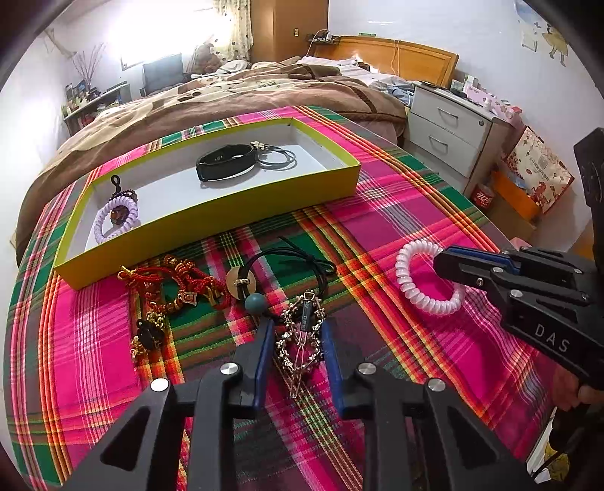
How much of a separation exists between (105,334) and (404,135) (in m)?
1.210

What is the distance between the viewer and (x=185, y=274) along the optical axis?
140 mm

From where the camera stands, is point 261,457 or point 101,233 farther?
point 101,233

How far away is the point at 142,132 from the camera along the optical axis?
0.525 meters

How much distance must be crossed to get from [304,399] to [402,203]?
18.9 centimetres

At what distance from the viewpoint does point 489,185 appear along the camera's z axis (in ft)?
2.610

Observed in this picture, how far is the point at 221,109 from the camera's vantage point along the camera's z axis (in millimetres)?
607

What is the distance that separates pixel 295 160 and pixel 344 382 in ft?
0.761

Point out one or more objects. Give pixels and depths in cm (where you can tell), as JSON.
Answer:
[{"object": "teal bead", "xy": [253, 301], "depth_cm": 12.8}, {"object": "black band", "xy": [224, 163]}, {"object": "red knotted bracelets", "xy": [170, 283]}, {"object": "lilac coil", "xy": [114, 221], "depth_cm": 17.7}]

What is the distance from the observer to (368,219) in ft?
0.615

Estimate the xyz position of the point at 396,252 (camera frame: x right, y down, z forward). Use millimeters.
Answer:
(74, -9, 166)

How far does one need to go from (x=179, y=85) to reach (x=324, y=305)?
257.3 cm

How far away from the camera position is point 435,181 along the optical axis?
0.776ft

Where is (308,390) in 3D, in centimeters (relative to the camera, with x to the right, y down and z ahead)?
(0.5, 6.5, 10.7)

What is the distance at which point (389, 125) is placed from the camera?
81.6cm

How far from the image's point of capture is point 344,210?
0.633ft

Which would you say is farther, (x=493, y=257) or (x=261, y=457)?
(x=493, y=257)

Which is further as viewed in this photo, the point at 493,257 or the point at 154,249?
the point at 154,249
